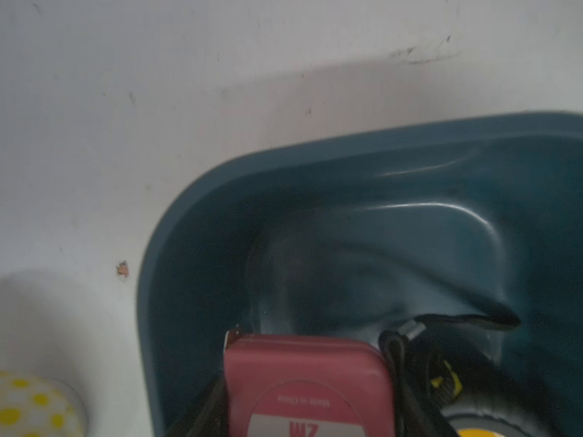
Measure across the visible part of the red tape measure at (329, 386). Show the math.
Physical size: about 5.5 cm
Edge pixels: (225, 386), (392, 386)
Size in pixels = 392 - 225 = 167 px
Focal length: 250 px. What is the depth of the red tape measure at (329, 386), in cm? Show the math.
Distance = focal length * physical size / size in pixels = 250 * 5.5 / 167 = 8.2 cm
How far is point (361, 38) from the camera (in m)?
0.130
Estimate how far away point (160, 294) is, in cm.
8.6
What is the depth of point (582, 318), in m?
0.093
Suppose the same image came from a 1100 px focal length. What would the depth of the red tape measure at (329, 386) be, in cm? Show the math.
Distance = focal length * physical size / size in pixels = 1100 * 5.5 / 167 = 36.2 cm
